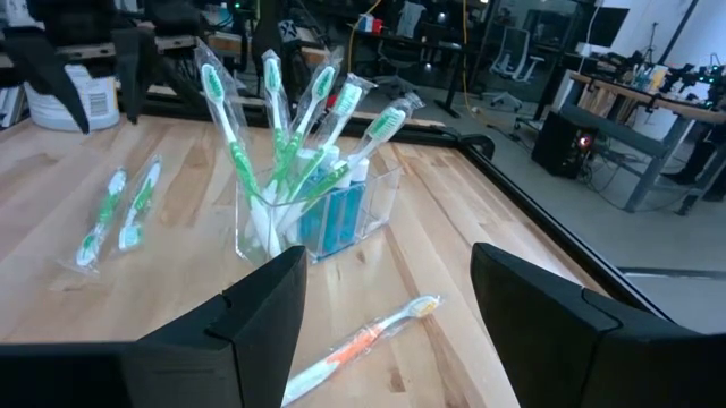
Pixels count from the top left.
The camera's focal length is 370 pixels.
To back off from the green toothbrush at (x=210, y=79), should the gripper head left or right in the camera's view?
Right.

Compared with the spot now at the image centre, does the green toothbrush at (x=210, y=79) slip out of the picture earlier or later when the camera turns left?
Later.

